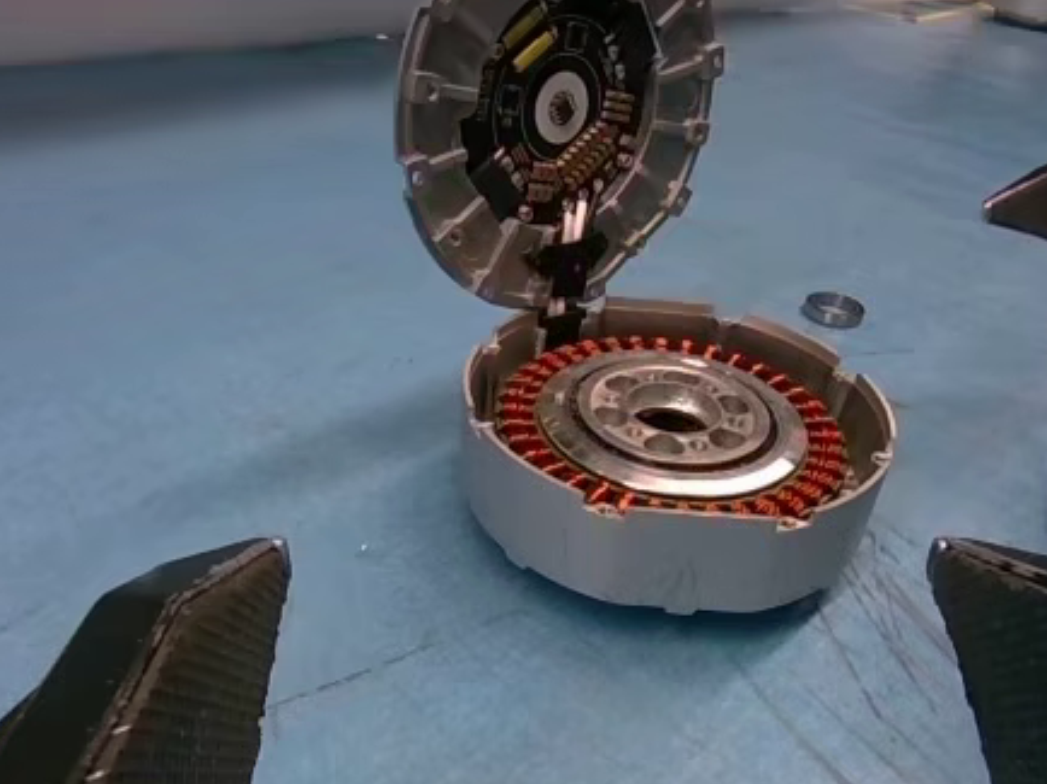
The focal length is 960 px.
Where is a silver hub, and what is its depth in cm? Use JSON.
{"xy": [659, 423], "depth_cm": 21.4}
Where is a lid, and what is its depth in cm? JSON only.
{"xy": [563, 54], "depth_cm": 21.5}
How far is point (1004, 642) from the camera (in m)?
0.090
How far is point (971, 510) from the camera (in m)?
0.245
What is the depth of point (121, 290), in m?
0.306
